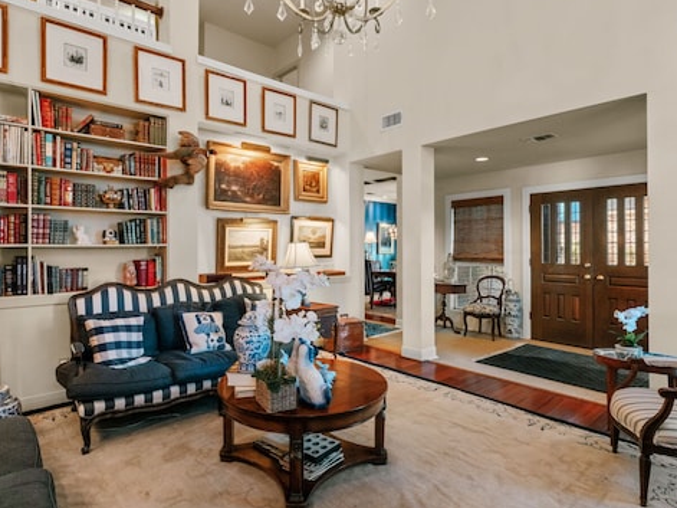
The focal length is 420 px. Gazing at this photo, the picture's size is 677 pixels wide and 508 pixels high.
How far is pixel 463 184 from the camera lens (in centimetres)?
699

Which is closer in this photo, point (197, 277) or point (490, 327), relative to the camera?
point (197, 277)

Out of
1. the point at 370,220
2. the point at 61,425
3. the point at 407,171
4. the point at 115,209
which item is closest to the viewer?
the point at 61,425

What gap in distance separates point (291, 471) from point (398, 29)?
5.04 m

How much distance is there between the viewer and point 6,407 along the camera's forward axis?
2741 mm

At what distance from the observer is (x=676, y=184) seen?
10.4ft

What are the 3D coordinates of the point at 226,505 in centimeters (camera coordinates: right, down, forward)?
(-57, 127, 211)

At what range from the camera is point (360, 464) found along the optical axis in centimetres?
246

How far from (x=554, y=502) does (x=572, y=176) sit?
476cm

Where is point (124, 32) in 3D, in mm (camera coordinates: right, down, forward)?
(-1991, -2058, 3764)

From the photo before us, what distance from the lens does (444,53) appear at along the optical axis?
4648 mm

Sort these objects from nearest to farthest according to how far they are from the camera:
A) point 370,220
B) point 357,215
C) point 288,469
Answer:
point 288,469, point 357,215, point 370,220

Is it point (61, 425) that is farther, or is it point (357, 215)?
point (357, 215)

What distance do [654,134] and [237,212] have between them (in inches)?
156

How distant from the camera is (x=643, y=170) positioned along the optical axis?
517 cm

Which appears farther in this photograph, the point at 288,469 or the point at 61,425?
the point at 61,425

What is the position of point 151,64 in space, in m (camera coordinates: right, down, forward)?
(-1.82, -1.85, 3.96)

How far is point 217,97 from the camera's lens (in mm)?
4491

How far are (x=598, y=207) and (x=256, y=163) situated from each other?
444 cm

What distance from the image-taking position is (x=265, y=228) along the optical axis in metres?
5.06

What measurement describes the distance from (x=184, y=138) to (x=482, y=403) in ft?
11.9

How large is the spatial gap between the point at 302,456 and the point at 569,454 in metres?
1.77

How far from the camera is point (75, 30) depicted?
11.5 feet
